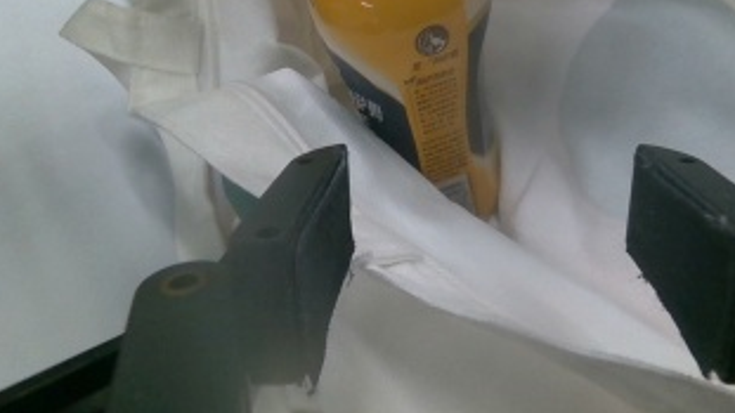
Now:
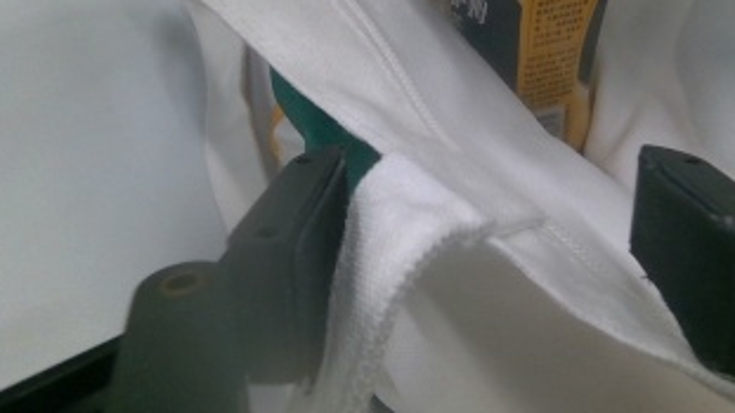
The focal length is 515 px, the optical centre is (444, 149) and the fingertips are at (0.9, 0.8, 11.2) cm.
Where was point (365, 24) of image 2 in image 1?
[286, 128]
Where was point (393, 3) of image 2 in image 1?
[310, 111]
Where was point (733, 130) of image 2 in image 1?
[606, 177]
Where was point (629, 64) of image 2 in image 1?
[525, 131]
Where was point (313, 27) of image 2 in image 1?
[244, 134]
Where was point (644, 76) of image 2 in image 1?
[538, 139]
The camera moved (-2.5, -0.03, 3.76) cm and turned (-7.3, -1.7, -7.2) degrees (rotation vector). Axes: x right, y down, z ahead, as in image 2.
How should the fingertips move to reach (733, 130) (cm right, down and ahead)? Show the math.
Match in image 1: (606, 177)
Lens distortion: small
Without the rotation = (606, 177) rotated by (7.3, 1.7, 7.2) degrees = (622, 133)
Disparity in x = 622 - 733 = -111 px
Pixels from centre = 622 - 444 = 178 px
Depth = (focal length * move right - pixels from centre * move ahead) / disparity = (515 * (-2.5) - 178 * 3.76) / (-111) = (-1287.5 - 669.28) / (-111) = -1956.78 / (-111) = 17.6 cm
Right of the camera = (x - centre x) * depth / focal length = (733 - 444) * 17.6 / 515 = 9.9 cm
Down from the camera = (y - centre y) * depth / focal length = (130 - 149) * 17.6 / 515 = -0.6 cm
From the fingertips = (right, down, depth) - fingertips = (9.9, -0.6, 17.6) - (0.9, 0.8, 11.2) = (9.0, -1.4, 6.4) cm
Would closing now pinch that exact spot? no
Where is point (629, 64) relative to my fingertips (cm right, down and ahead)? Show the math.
Match in image 1: (525, 131)
Lens distortion: small
Without the rotation = (525, 131) rotated by (7.3, 1.7, 7.2) degrees = (548, 76)
Disparity in x = 548 - 629 = -81 px
Pixels from centre = 548 - 444 = 104 px
Depth = (focal length * move right - pixels from centre * move ahead) / disparity = (515 * (-2.5) - 104 * 3.76) / (-81) = (-1287.5 - 391.04) / (-81) = -1678.54 / (-81) = 20.7 cm
Right of the camera = (x - centre x) * depth / focal length = (629 - 444) * 20.7 / 515 = 7.4 cm
Down from the camera = (y - centre y) * depth / focal length = (64 - 149) * 20.7 / 515 = -3.4 cm
From the fingertips = (right, down, depth) - fingertips = (7.4, -3.4, 20.7) - (0.9, 0.8, 11.2) = (6.5, -4.2, 9.5) cm
Would closing now pinch that exact spot? no
